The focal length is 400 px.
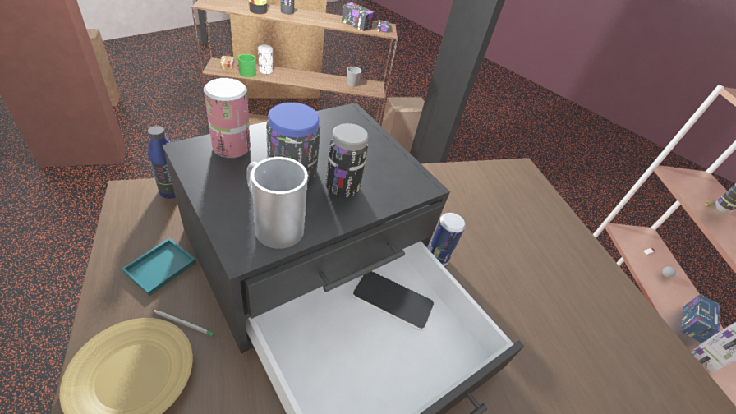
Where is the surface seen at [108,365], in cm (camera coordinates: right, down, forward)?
(-41.8, 25.6, 64.2)

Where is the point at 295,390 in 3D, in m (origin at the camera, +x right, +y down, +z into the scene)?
(-0.118, 0.298, 0.648)

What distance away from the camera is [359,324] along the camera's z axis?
2.453ft

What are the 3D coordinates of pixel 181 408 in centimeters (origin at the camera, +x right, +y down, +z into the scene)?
(-28.9, 31.3, 61.9)

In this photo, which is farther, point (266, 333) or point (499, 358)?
point (266, 333)

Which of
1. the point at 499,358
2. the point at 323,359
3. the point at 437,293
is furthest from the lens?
the point at 437,293

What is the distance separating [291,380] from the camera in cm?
65.8

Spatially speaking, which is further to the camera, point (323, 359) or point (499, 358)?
point (323, 359)

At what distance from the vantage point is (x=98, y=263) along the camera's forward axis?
772 millimetres

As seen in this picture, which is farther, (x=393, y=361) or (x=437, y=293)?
(x=437, y=293)

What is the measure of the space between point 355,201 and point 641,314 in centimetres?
71.0

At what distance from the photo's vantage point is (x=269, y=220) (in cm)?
54.4

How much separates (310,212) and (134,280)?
38.1cm

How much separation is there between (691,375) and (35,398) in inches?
75.07

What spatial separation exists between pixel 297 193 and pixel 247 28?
2397 mm

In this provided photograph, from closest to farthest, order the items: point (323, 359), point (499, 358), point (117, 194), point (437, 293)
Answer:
point (499, 358) < point (323, 359) < point (437, 293) < point (117, 194)

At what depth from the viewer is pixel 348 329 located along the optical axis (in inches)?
29.03

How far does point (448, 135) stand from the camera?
2.084 meters

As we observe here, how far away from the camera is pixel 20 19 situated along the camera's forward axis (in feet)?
5.350

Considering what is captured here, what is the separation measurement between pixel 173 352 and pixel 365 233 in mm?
378

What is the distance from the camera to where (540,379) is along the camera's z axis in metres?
0.744

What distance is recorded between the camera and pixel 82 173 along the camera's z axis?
2129 millimetres

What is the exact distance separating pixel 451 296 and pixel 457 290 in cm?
2.9
